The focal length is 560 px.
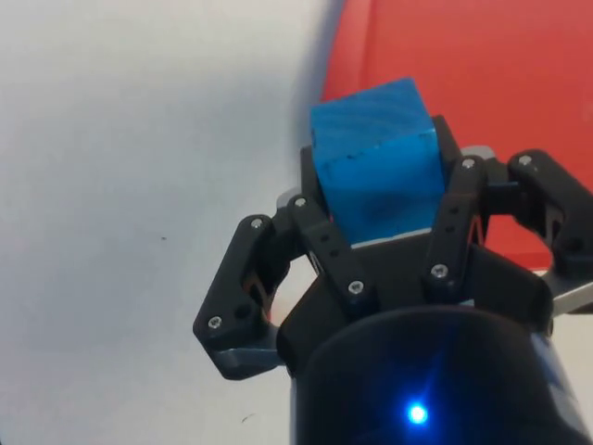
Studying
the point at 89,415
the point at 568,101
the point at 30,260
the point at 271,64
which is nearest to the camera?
the point at 271,64

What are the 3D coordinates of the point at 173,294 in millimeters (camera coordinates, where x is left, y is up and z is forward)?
(100, -50, 454)

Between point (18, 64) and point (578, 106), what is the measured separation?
1.199 ft

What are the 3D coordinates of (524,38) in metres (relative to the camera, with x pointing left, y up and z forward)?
(-0.144, 0.123, 0.360)

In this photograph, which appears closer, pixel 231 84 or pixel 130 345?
pixel 231 84

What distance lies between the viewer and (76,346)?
476 millimetres

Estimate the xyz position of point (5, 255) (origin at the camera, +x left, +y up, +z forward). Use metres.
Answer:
(0.217, -0.017, 0.420)

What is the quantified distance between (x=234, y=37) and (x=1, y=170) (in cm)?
18.2

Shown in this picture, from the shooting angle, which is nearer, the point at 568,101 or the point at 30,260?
the point at 568,101

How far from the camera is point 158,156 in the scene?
15.22 inches

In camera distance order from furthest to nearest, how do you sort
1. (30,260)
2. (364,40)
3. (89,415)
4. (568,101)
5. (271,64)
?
(89,415)
(30,260)
(568,101)
(271,64)
(364,40)

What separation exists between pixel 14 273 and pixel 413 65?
12.89 inches

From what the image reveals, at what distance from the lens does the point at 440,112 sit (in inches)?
15.09

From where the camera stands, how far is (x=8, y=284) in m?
0.435

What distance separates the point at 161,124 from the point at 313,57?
109mm

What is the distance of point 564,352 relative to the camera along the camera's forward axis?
21.15 inches

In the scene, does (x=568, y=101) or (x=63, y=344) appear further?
(x=63, y=344)

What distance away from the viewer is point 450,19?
13.77 inches

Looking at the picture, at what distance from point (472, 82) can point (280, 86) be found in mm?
126

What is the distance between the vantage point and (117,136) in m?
0.376

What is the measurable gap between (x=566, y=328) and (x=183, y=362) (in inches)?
13.66

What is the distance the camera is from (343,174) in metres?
0.195

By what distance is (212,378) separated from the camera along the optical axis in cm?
51.2
